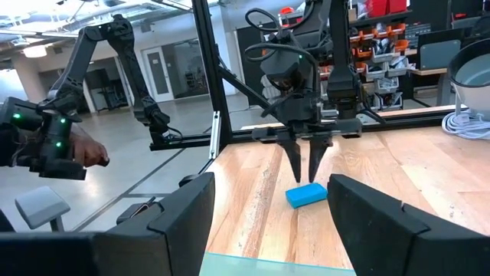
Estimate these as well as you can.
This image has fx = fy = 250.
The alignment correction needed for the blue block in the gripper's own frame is 9.3 cm right and 17.4 cm down.
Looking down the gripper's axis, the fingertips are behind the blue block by 25.7 cm.
